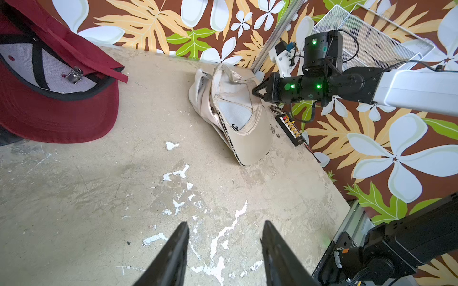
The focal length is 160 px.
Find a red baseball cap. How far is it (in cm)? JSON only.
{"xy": [59, 75], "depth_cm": 32.9}
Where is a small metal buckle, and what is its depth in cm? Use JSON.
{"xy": [74, 76], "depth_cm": 33.7}
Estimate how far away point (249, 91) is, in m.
0.515
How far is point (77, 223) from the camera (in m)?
0.229
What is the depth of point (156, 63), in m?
0.501
